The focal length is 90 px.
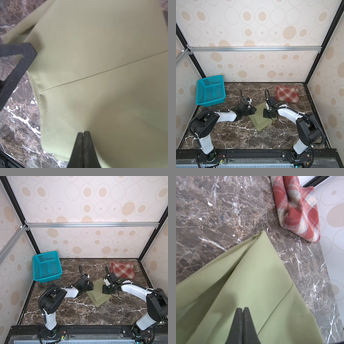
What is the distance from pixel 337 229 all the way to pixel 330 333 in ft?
1.441

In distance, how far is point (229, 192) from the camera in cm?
16.8

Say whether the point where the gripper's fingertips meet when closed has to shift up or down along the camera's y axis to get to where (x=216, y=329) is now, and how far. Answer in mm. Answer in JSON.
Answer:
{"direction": "down", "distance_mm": 18}

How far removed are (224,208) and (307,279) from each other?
0.313 meters

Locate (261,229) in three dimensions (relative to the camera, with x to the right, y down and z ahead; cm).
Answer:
(0.2, -6.4, 21.5)

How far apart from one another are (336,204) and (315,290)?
1.441 ft

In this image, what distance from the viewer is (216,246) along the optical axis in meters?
0.129

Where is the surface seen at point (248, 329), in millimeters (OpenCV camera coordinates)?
(-8, 46, 66)

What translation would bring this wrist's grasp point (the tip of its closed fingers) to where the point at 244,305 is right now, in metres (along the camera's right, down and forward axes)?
(-0.003, 0.008, 0.035)

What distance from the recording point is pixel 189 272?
97mm

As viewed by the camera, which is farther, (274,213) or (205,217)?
(274,213)

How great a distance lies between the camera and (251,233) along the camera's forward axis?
0.619 ft

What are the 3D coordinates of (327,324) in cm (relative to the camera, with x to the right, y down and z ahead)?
(22.7, 21.0, 37.8)

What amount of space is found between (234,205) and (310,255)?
33.9cm

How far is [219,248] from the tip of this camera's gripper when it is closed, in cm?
8.8

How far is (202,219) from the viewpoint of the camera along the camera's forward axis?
121 mm

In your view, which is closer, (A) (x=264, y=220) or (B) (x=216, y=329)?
(B) (x=216, y=329)

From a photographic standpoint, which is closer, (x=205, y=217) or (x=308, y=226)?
(x=205, y=217)

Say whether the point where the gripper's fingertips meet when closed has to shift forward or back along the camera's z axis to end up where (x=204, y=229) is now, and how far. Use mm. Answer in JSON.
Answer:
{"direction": "forward", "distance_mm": 28}

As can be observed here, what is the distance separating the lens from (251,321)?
7.5 cm

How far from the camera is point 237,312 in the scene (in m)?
0.081

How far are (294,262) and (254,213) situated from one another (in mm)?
175

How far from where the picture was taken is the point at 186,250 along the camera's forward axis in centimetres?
9.9

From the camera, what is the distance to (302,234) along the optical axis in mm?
319

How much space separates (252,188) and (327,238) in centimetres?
51.4

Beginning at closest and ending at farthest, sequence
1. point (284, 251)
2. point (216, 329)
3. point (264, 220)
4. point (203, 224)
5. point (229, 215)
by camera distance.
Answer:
point (216, 329)
point (203, 224)
point (229, 215)
point (264, 220)
point (284, 251)

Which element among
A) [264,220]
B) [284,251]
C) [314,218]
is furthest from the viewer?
[314,218]
